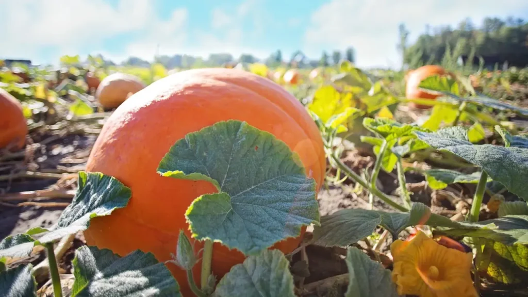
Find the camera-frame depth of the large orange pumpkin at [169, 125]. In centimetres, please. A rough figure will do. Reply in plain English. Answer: Seen from the camera, the large orange pumpkin at [169, 125] lies at a depth of 68 cm.
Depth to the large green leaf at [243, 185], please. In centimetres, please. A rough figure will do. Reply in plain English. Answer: By my estimate, the large green leaf at [243, 185] is 58 cm from the camera.
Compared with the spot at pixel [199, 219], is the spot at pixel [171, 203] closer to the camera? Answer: no
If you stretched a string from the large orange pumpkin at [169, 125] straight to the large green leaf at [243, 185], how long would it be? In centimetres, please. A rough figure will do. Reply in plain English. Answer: Straight-line distance, the large orange pumpkin at [169, 125] to the large green leaf at [243, 185]: 17 cm.
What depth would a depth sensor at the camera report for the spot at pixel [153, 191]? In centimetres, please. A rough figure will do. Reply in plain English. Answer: In this image, the depth of the spot at pixel [153, 191] is roughly 66 cm.
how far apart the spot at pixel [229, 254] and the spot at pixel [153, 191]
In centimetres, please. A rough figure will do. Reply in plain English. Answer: The spot at pixel [153, 191] lies at a distance from the spot at pixel [229, 254] of about 14 cm.
